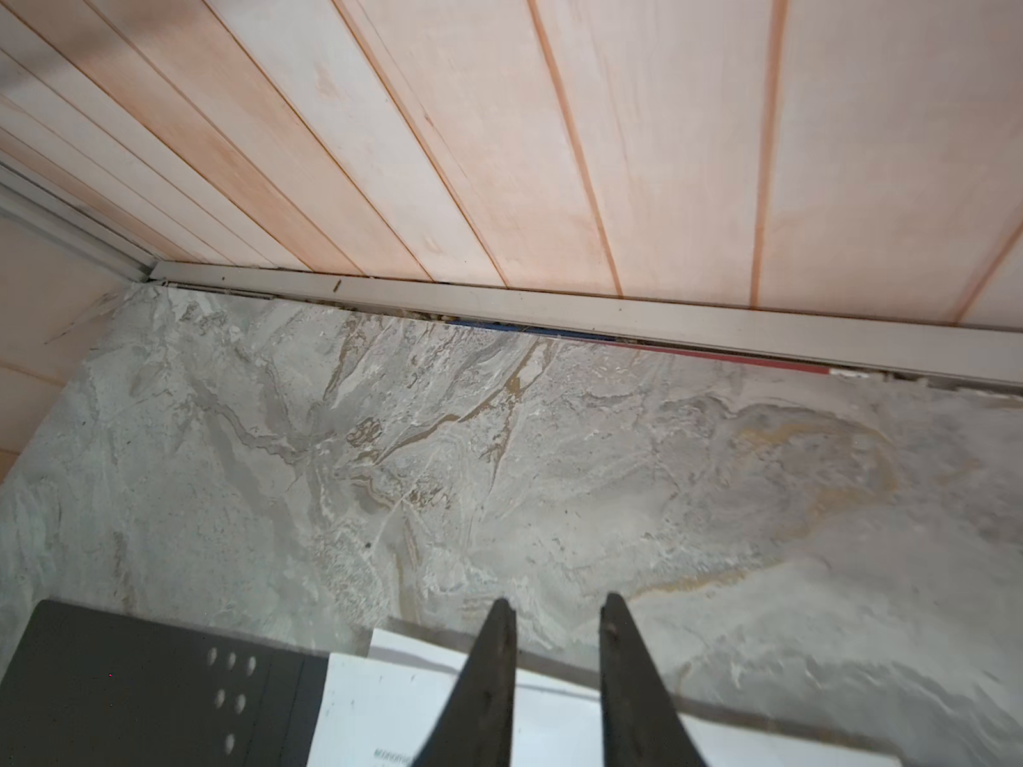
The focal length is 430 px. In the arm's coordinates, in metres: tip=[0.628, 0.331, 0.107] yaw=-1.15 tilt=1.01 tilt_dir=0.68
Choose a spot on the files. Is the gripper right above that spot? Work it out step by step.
Files: pixel (398, 704)
Going straight down, the gripper lands at: (630, 620)
Offset right in the picture ≈ -0.101 m
Offset up in the picture ≈ -0.028 m
Picture right, in the arm's axes = (cos(yaw), sin(yaw)) = (cos(-1.15), sin(-1.15)) = (0.408, -0.913)
Picture up, in the arm's axes = (-sin(yaw), cos(yaw)) = (0.913, 0.408)
Move = offset right · picture right + offset up · picture up = -0.101 · (0.408, -0.913) + (-0.028) · (0.913, 0.408) = (-0.067, 0.081) m
Goal = tip + move = (0.628, 0.331) + (-0.067, 0.081) = (0.561, 0.412) m
Distance to move = √((-0.067)² + 0.081²) = 0.105 m
Lined up (within 0.02 m)? 0.105 ≥ 0.02, so no
